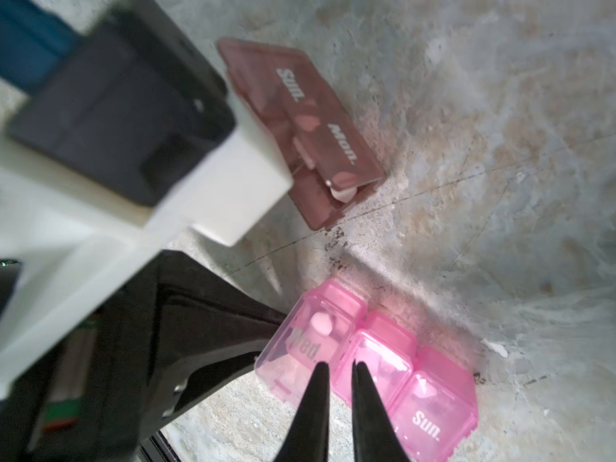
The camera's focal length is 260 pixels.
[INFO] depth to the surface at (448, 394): 4.0 in
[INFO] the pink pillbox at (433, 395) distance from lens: 4.1 in
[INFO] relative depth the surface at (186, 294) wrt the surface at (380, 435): 2.0 in
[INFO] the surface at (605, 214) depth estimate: 3.3 in
